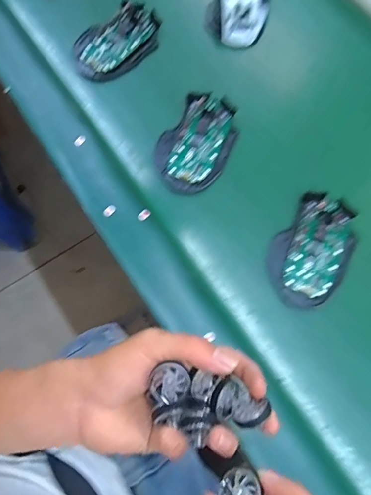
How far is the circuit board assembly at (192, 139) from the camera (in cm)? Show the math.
Edges: (227, 99), (168, 187)
Real span ≈ 11.4 cm
Span in pixels = √((227 - 168)² + (187 - 99)²) = 106 px
Focal length ≈ 390 px
Distance = focal length × real span / span in pixels = 390 × 11.4 / 106 = 41.9 cm
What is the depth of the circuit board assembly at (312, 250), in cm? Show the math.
Edges: (348, 205), (281, 300)
Real span ≈ 11.4 cm
Span in pixels = √((348 - 281)² + (300 - 205)²) = 116 px
Distance = focal length × real span / span in pixels = 390 × 11.4 / 116 = 38.3 cm
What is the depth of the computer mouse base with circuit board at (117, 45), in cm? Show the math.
Edges: (79, 73), (155, 12)
Real span ≈ 11.4 cm
Span in pixels = √((155 - 79)² + (73 - 12)²) = 97 px
Distance = focal length × real span / span in pixels = 390 × 11.4 / 97 = 45.8 cm
